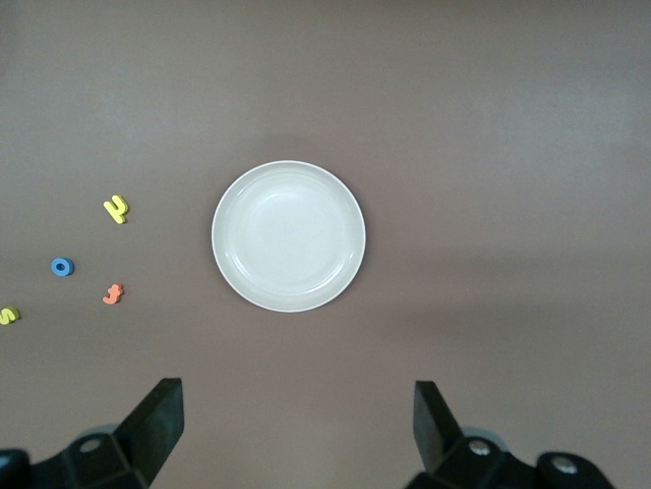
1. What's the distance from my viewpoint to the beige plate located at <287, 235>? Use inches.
It's roughly 20.8 in from the lens.
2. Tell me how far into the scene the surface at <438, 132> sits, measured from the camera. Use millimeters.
It's 512 mm away.
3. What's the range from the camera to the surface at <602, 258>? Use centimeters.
54.4 cm, roughly.
